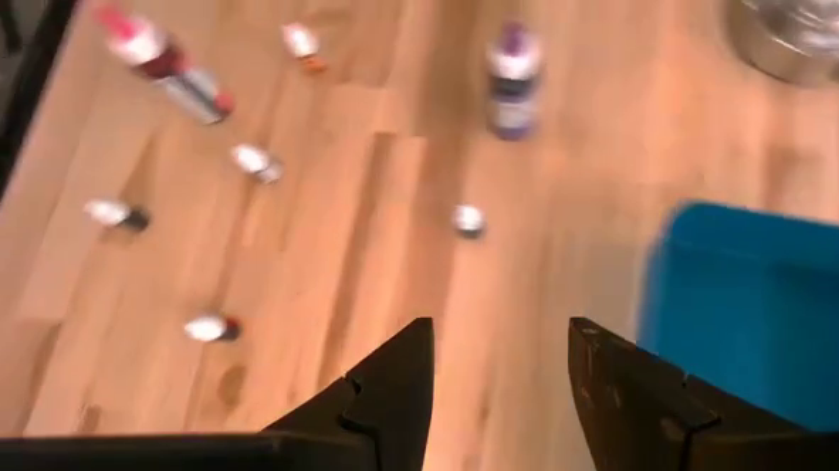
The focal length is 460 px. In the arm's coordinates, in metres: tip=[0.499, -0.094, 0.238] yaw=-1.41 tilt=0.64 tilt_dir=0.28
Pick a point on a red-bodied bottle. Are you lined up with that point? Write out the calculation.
Red-bodied bottle: pixel (139, 43)
Where the gripper would land if lowered straight down: (503, 371)
Gap right in the picture ≈ -0.242 m
Gap up in the picture ≈ 0.211 m
Picture right, in the arm's axes = (cos(yaw), sin(yaw)) = (cos(-1.41), sin(-1.41)) = (0.160, -0.987)
Picture up, in the arm's axes = (-sin(yaw), cos(yaw)) = (0.987, 0.160)
Move = gap right × picture right + gap up × picture up = -0.242 × (0.160, -0.987) + 0.211 × (0.987, 0.160) = (0.170, 0.273) m
Goal = tip + move = (0.499, -0.094) + (0.170, 0.273) = (0.669, 0.179) m
Distance to move = √(0.170² + 0.273²) = 0.322 m
Lined up (within 0.02 m)? 0.322 ≥ 0.02, so no
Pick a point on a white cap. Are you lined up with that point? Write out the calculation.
White cap: pixel (108, 212)
Where the gripper would land if lowered straight down: (503, 371)
Gap right in the picture ≈ -0.302 m
Gap up in the picture ≈ 0.116 m
Picture right, in the arm's axes = (cos(yaw), sin(yaw)) = (cos(-1.41), sin(-1.41)) = (0.160, -0.987)
Picture up, in the arm's axes = (-sin(yaw), cos(yaw)) = (0.987, 0.160)
Move = gap right × picture right + gap up × picture up = -0.302 × (0.160, -0.987) + 0.116 × (0.987, 0.160) = (0.066, 0.317) m
Goal = tip + move = (0.499, -0.094) + (0.066, 0.317) = (0.565, 0.223) m
Distance to move = √(0.066² + 0.317²) = 0.324 m
Lined up (within 0.02 m)? 0.324 ≥ 0.02, so no
